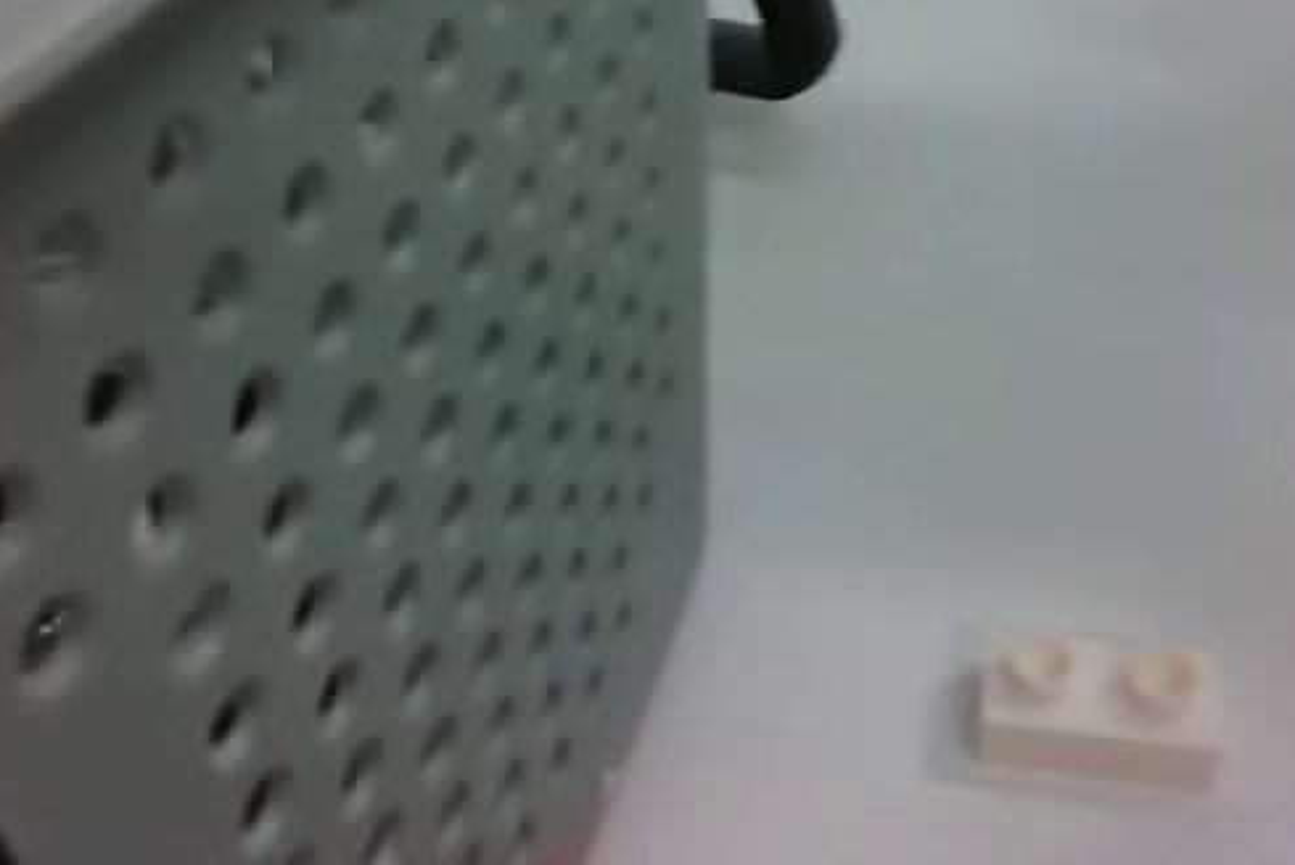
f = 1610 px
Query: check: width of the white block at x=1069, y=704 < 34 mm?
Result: yep
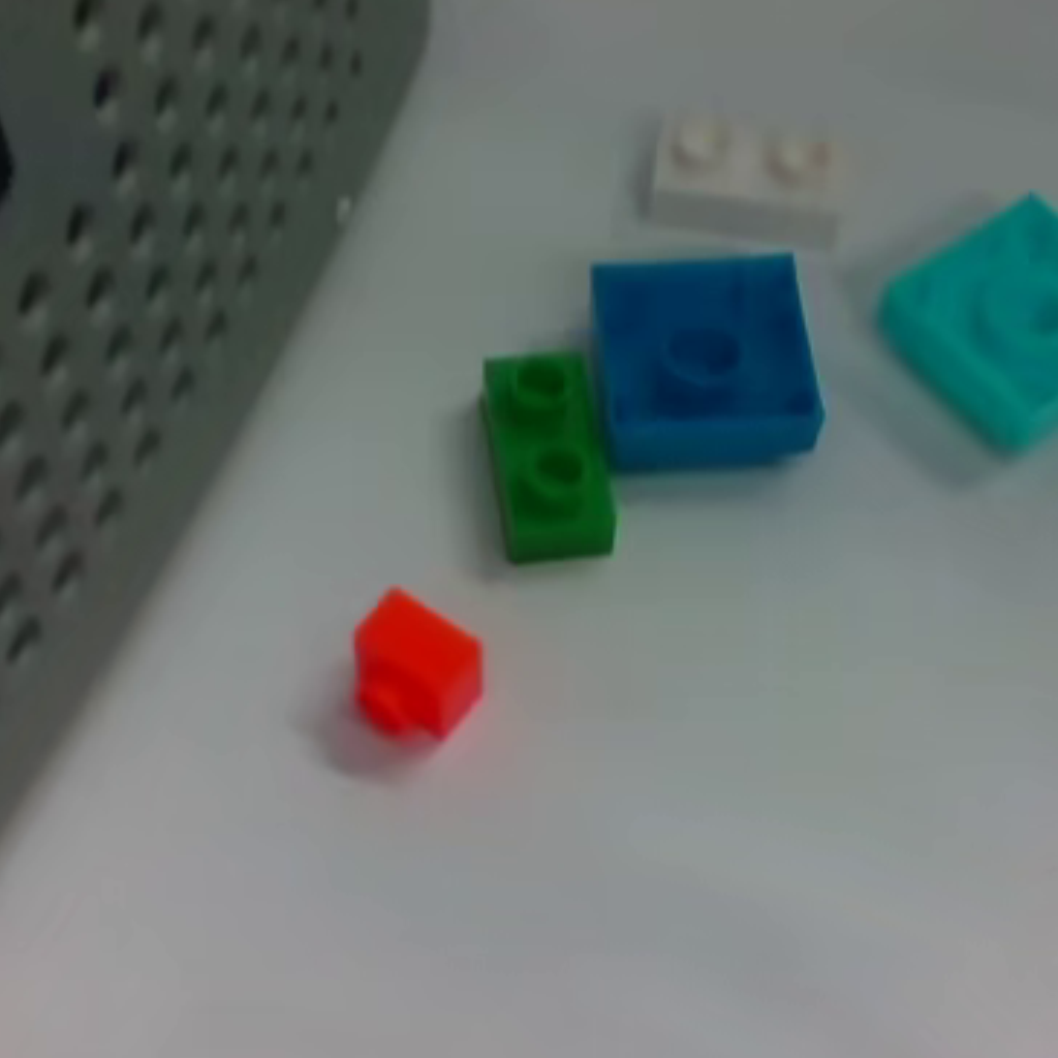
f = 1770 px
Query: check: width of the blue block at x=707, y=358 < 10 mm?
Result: nope
